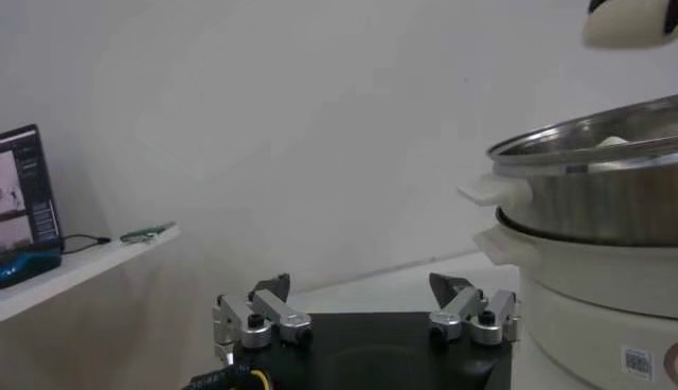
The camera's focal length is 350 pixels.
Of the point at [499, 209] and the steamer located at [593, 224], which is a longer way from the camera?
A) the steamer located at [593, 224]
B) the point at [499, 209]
B) the point at [499, 209]
